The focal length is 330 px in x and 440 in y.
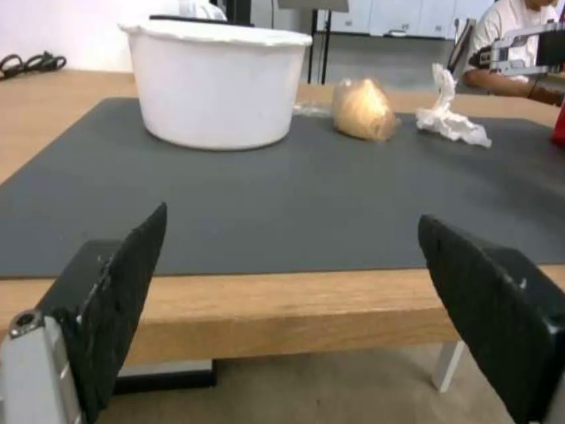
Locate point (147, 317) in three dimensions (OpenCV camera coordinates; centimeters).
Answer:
(-7.6, 4.5, 18.0)

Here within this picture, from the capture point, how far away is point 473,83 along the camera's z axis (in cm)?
192.3

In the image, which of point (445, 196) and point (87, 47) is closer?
point (445, 196)

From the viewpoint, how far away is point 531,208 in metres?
0.329

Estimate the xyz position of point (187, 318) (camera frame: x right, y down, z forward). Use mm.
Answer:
(-54, 46, 183)

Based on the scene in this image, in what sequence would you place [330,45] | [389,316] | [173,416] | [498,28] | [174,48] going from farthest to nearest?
[330,45] → [498,28] → [173,416] → [174,48] → [389,316]

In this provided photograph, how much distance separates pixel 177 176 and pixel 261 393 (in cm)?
92.8

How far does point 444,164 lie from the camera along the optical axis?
40.9cm

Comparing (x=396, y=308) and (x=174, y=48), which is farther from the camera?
(x=174, y=48)

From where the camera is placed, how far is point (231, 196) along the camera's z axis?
0.294m

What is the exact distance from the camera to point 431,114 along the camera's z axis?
0.517 meters

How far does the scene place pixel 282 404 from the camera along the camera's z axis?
108.1 centimetres

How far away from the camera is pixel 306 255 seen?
0.236m

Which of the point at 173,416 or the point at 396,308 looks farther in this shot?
the point at 173,416

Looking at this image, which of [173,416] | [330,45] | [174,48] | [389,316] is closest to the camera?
[389,316]

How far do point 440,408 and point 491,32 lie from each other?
1625 mm

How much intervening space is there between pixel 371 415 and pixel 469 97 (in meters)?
0.781

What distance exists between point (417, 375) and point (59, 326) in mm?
1364

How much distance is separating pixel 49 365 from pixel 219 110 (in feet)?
0.996

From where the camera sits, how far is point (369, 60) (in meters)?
3.042

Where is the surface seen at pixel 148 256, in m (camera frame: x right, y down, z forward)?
(-0.047, 0.012, 0.112)

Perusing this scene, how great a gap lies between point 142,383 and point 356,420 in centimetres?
70.9

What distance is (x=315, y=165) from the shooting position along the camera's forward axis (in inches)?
14.55
